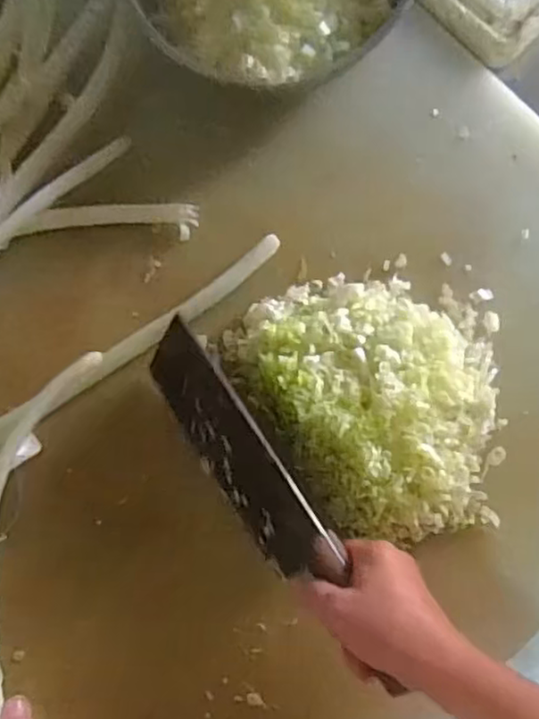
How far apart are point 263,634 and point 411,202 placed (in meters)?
0.385

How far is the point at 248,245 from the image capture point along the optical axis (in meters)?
0.593

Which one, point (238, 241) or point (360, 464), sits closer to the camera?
point (360, 464)

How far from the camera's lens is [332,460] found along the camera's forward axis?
1.674 feet

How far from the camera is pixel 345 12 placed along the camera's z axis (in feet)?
1.869

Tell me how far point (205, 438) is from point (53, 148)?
0.274 m

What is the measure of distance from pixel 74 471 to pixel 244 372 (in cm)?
16.1

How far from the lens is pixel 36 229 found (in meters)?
0.578

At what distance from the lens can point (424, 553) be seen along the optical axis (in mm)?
535

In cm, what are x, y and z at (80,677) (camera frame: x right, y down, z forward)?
(-15.2, 25.8, 52.9)

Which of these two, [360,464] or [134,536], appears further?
[134,536]

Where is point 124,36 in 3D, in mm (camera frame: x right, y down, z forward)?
(-115, -258, 601)

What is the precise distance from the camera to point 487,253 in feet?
1.851

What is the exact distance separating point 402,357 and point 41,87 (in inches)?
14.67

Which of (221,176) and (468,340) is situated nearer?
(468,340)

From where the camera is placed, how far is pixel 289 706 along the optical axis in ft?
1.658

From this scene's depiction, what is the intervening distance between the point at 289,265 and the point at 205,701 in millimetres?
364

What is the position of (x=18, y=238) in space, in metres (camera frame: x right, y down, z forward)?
(-0.198, -0.092, 0.574)

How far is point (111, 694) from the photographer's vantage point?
52.3cm

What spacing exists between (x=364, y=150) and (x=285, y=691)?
0.457m

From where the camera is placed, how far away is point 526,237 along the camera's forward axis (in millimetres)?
563
